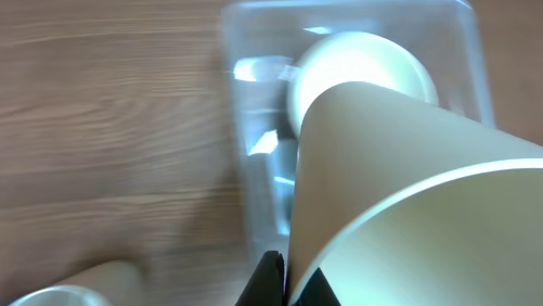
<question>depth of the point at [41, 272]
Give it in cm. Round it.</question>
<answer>43 centimeters</answer>
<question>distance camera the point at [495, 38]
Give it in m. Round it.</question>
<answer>0.53 meters</answer>
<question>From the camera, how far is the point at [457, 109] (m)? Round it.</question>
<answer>0.41 meters</answer>
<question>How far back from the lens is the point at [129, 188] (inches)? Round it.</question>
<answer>18 inches</answer>
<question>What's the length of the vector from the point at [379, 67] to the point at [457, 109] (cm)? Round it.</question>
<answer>11 centimeters</answer>
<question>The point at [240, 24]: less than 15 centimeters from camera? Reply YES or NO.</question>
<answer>NO</answer>
